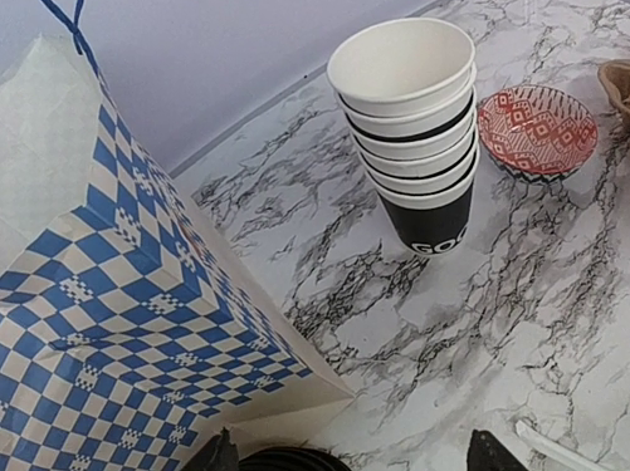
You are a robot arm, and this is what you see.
Were the blue-and-white checked paper bag at pixel <108, 334> exchanged with an item placed at the very middle of the picture, in which direction, left or right, would the item be carried?
left
Which edge of the photo, left or right, is the blue-and-white checked paper bag at pixel <108, 334> nearer to?
left
